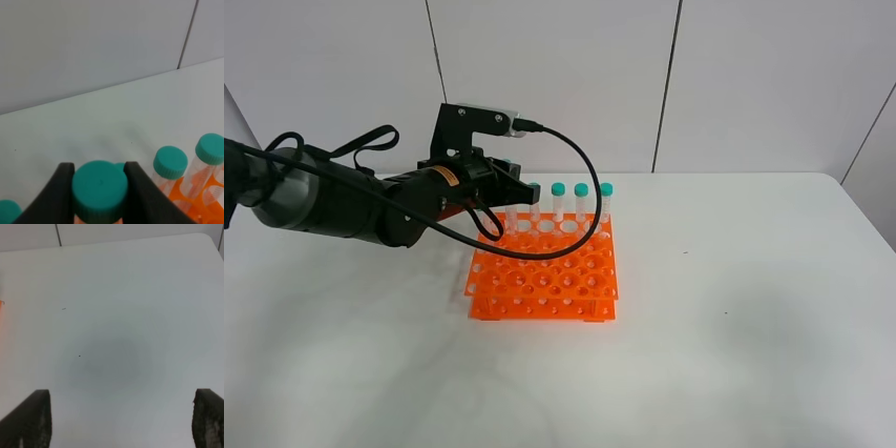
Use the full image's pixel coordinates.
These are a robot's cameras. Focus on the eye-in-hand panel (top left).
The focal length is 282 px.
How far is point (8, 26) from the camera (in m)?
0.31
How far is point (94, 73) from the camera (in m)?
0.41
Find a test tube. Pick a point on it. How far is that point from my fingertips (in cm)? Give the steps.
Where the fingertips would meet: at (100, 182), depth ~ 12.4 cm
Test tube: at (100, 188), depth ~ 9.8 cm
Ahead = object depth - fingertip depth = 9.8 - 12.4 = -2.6 cm
Right of the fingertips ~ -0.1 cm
Down from the fingertips ~ -0.4 cm
Total distance = sqrt(ahead**2 + right**2 + down**2) = sqrt((-2.6)**2 + (-0.1)**2 + (-0.4)**2) = 2.6 cm
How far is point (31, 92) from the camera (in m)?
0.39
